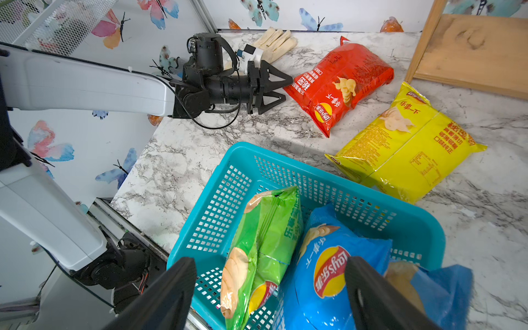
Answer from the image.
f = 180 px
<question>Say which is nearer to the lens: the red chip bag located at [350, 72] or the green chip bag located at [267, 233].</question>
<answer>The green chip bag.</answer>
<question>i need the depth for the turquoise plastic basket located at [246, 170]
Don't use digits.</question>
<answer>Forty-one centimetres.</answer>
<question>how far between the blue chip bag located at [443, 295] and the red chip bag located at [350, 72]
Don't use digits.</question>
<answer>Thirty-seven centimetres.</answer>
